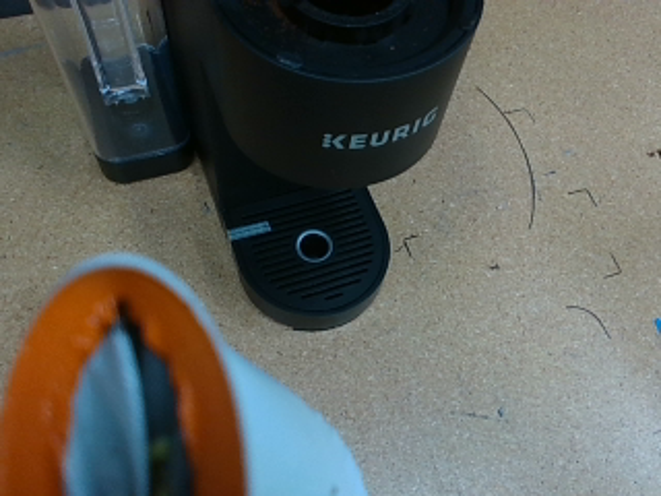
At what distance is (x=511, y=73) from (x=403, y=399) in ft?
1.134

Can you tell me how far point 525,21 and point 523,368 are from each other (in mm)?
374

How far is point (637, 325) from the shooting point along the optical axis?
1.664 feet

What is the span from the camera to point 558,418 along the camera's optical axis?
0.465m

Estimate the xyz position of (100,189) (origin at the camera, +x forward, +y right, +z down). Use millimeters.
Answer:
(519, -196, -48)

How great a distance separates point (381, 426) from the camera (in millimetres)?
450

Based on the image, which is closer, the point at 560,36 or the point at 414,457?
the point at 414,457

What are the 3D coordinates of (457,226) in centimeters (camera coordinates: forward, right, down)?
(53.4, 9.9, -1.8)

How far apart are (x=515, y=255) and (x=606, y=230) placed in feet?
0.288

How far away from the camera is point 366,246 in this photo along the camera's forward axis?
486 mm

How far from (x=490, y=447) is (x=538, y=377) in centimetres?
6.7

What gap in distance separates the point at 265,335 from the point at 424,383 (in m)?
0.123

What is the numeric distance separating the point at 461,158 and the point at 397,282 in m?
0.140

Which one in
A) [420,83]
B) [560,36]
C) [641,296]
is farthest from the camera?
[560,36]

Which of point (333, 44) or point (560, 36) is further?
point (560, 36)

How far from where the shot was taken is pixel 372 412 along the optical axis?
45.5cm

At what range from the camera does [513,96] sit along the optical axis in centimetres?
60.9

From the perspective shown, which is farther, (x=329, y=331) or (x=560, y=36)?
(x=560, y=36)

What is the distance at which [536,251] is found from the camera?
53.0cm

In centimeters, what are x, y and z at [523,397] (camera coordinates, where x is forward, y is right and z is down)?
(47.0, 13.5, 11.1)

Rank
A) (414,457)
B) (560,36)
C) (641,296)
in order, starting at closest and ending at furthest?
(414,457)
(641,296)
(560,36)

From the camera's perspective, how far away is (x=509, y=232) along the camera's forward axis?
1.760ft

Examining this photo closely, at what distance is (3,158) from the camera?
20.62 inches
